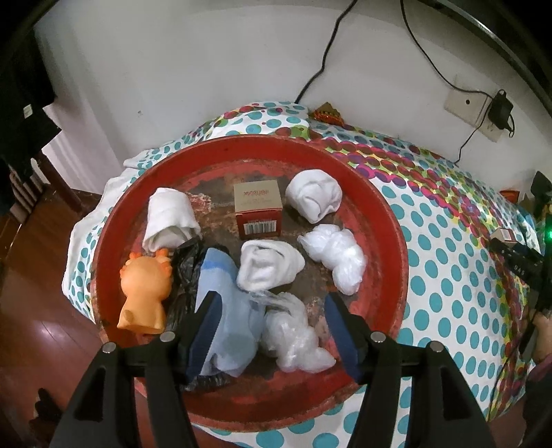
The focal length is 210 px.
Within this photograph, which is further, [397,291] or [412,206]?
[412,206]

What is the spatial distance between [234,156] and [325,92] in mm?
229

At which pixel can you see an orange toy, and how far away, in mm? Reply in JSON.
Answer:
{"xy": [147, 286], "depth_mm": 154}

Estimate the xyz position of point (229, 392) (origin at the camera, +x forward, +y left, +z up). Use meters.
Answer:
(0.145, 0.037, -0.133)

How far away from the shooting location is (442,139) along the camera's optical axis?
11.91 inches

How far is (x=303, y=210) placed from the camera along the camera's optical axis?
0.702 feet

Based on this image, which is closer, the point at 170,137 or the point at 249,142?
the point at 249,142

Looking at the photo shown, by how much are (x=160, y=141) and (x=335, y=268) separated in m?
0.611

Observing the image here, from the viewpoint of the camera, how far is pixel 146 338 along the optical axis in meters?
0.163

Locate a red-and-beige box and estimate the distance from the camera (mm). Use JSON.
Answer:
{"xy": [259, 210], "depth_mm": 189}

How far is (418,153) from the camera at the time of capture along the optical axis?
33.1 cm

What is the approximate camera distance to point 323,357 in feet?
0.448

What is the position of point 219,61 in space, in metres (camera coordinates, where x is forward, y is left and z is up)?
(0.306, 0.106, 0.355)

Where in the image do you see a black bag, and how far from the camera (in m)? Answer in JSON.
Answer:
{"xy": [184, 272], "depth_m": 0.173}

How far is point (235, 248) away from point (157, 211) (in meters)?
0.089

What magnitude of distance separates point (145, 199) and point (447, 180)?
51.3cm

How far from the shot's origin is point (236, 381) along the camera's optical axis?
0.151 m

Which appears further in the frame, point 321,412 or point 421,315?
point 421,315

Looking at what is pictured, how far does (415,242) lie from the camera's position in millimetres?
226

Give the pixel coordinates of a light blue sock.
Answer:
(224, 293)

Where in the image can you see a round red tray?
(379,192)

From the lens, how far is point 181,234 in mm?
192
